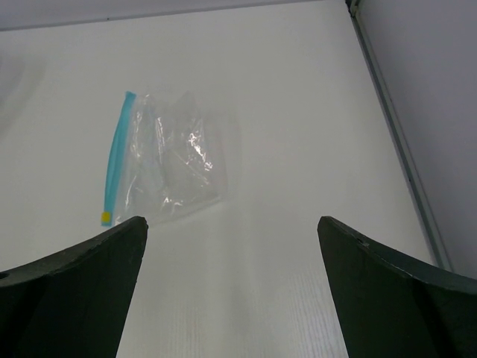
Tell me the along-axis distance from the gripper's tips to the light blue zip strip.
Around 10.0 inches forward.
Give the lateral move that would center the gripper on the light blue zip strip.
7.6 inches left.
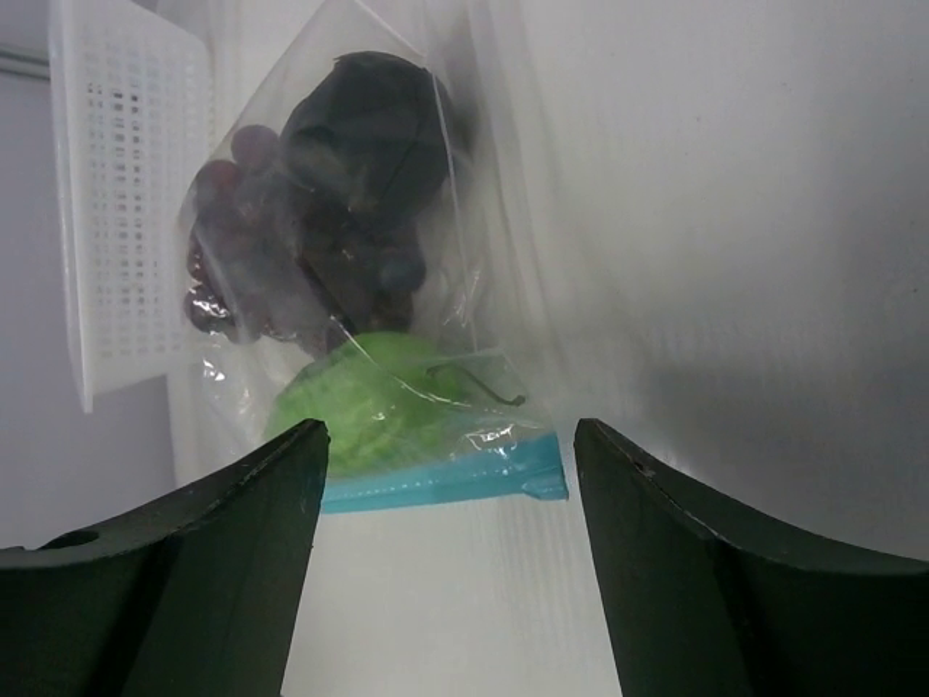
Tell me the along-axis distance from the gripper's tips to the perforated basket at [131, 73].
Around 13.9 inches forward.
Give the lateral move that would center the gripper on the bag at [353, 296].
1.4 inches left.
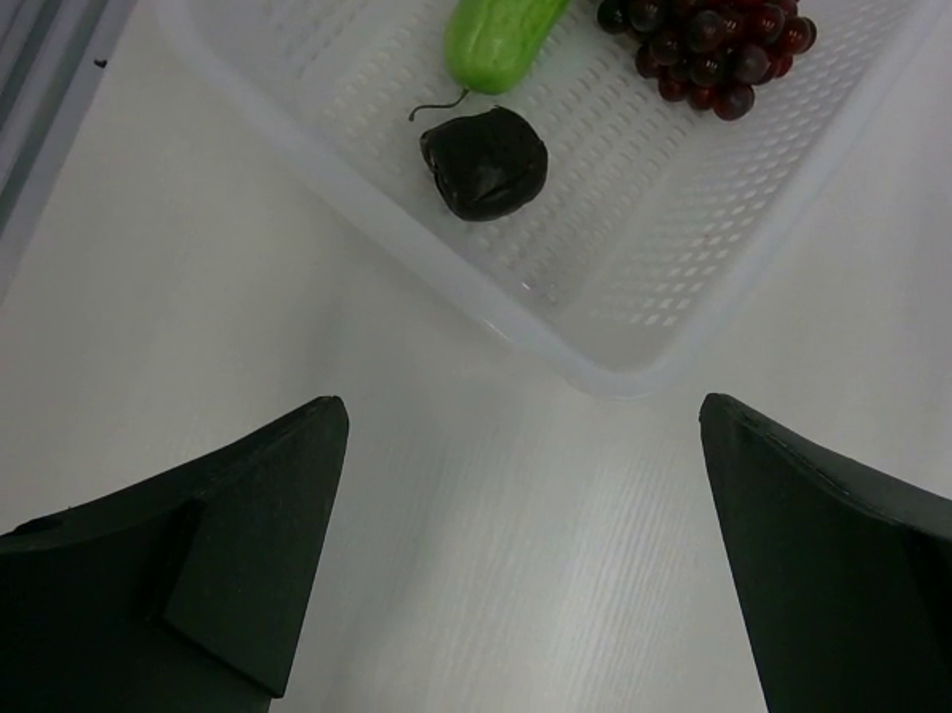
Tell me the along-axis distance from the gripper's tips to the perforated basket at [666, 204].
Around 8.4 inches forward.
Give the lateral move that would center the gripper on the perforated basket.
3.3 inches right.
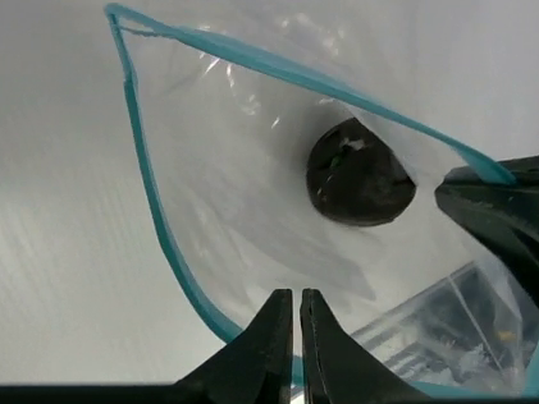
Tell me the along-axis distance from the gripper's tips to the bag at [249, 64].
Around 5.7 inches forward.
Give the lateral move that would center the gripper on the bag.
1.0 inches left.
